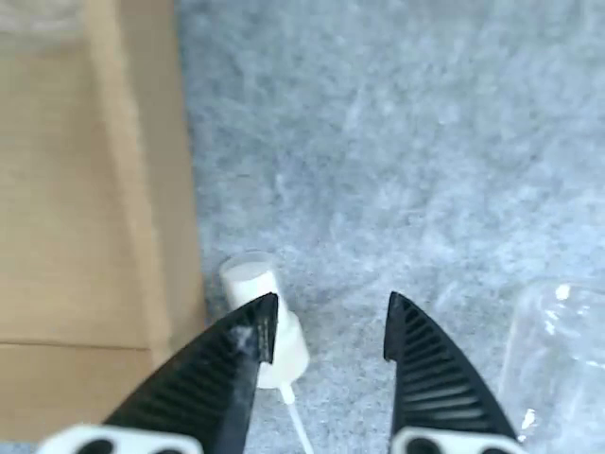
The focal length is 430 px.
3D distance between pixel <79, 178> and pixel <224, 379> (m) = 0.077
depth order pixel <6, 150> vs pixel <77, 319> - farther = pixel <77, 319>
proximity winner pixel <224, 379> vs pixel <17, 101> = pixel <224, 379>
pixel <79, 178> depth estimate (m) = 0.128
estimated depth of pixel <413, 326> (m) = 0.108
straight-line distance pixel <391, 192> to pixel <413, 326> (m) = 0.040
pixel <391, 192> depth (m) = 0.127
